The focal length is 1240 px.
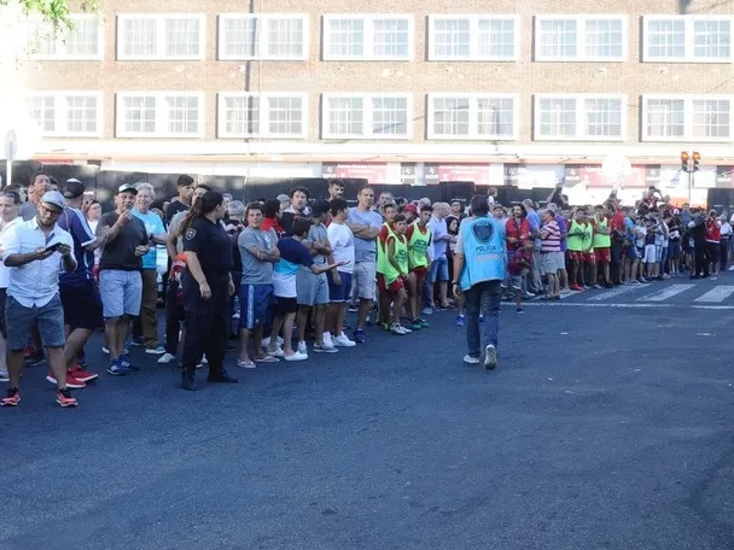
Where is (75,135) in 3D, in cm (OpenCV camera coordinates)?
(-1311, -634, 5740)

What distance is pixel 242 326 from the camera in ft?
46.7

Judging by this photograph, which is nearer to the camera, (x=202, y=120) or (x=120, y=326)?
(x=120, y=326)

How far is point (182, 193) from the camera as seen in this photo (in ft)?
48.7

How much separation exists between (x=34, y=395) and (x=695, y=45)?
44.5 m

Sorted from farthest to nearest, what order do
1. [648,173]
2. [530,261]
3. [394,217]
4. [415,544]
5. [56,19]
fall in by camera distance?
1. [648,173]
2. [56,19]
3. [530,261]
4. [394,217]
5. [415,544]

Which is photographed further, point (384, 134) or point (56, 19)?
point (384, 134)

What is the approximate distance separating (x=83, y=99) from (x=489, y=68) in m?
18.5

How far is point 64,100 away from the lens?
189 feet

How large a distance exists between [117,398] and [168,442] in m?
2.37

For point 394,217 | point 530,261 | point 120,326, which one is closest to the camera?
point 120,326

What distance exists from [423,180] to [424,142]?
1.69 metres

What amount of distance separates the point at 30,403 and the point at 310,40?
44716mm

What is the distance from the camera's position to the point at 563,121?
5294 cm

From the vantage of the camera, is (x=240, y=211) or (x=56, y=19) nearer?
(x=240, y=211)

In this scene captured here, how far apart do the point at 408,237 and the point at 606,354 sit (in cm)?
507

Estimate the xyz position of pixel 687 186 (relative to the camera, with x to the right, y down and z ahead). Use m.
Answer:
(13.42, -3.70, 51.01)

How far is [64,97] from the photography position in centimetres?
5746

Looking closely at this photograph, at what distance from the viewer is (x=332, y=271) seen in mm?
15576

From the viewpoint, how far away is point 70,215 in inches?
526

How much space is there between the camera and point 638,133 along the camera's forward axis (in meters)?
52.2

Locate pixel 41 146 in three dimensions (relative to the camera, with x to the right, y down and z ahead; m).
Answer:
(-14.58, -5.83, 57.38)

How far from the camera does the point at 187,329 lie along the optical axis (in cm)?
1231
